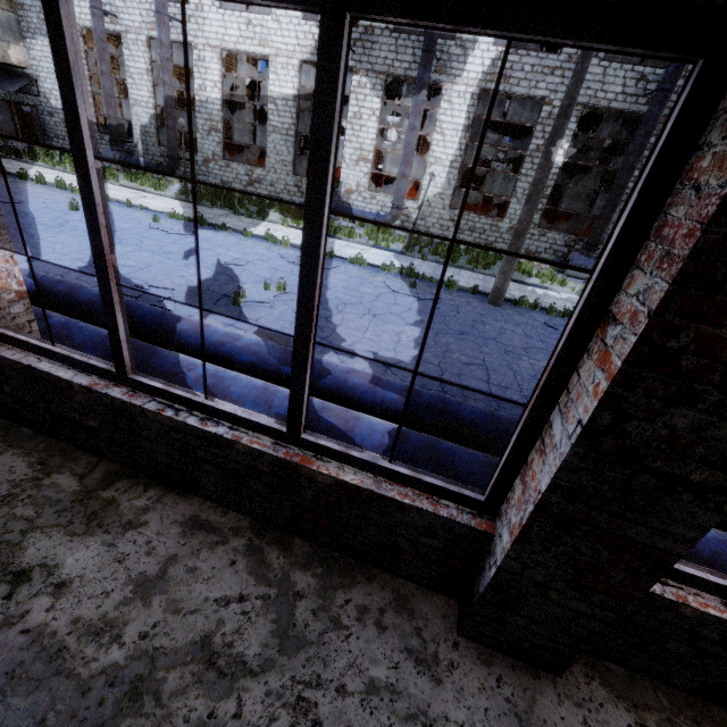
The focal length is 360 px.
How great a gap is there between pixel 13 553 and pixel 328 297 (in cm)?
851

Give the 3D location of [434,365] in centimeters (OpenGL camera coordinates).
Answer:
(150, -4, -768)

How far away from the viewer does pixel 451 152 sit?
1788cm

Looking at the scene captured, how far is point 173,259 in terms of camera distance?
10.5 m

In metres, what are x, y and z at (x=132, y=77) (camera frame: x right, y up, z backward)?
(-13.18, 16.28, -20.72)

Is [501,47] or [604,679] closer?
[604,679]

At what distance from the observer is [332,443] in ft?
7.47

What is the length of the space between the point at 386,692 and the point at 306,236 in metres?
2.35

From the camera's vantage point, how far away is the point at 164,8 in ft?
58.2

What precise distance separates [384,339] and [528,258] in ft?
43.6

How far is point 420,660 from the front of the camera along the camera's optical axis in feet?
6.72

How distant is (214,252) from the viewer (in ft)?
38.5

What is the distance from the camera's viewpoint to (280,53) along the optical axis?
59.5 ft

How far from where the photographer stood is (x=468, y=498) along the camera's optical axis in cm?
211

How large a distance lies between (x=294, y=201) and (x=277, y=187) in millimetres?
1241

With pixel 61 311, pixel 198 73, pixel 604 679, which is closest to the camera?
pixel 604 679

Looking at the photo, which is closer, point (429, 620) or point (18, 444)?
point (429, 620)

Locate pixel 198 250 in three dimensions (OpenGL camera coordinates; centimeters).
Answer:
(-530, 362, -1166)

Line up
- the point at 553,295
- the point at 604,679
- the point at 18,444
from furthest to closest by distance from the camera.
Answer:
1. the point at 553,295
2. the point at 18,444
3. the point at 604,679

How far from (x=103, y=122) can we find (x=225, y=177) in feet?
32.3

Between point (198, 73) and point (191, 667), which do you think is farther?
point (198, 73)

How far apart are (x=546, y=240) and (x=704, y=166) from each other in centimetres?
1991

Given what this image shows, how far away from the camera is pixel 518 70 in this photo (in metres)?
15.8
